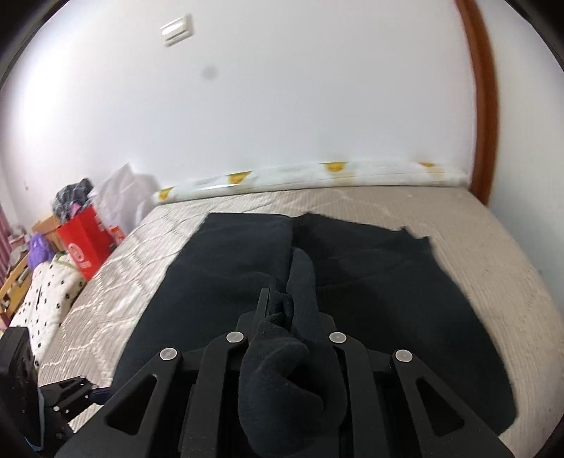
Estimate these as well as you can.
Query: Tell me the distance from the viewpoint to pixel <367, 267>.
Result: 23.7 centimetres
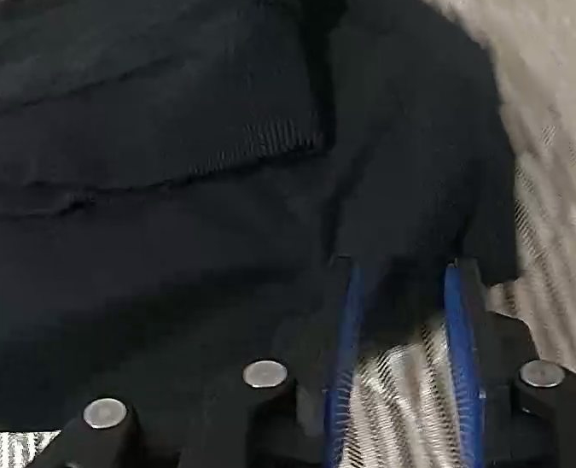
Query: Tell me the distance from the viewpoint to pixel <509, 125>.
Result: 21.0 centimetres
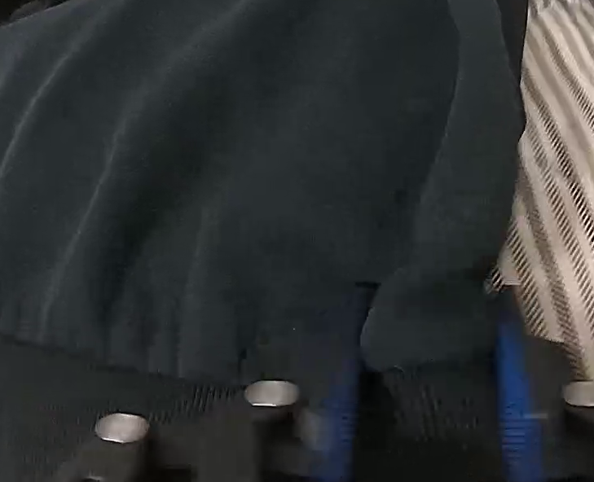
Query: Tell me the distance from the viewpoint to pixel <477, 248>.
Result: 11.6 centimetres
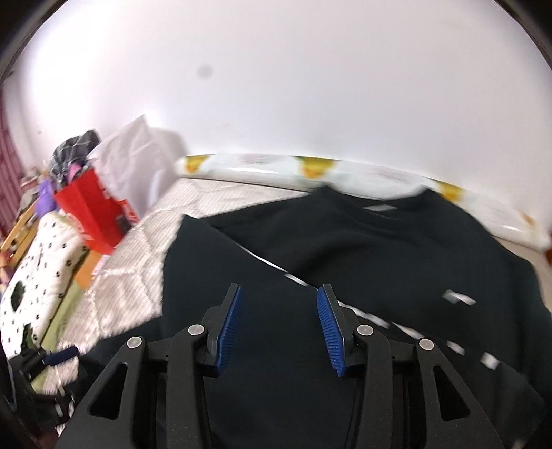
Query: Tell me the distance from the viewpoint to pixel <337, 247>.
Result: 23.8 centimetres
